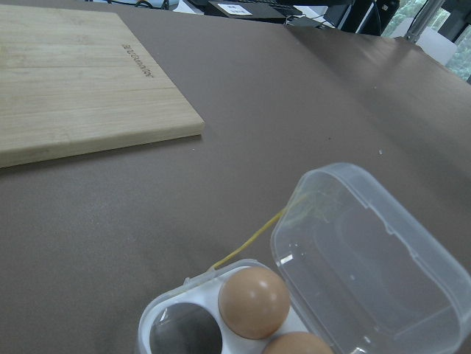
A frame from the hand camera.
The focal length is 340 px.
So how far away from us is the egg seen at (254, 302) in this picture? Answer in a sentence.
The egg seen at (254, 302) appears at a camera distance of 20 centimetres.
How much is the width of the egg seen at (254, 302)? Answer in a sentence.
The estimated width of the egg seen at (254, 302) is 4 centimetres.
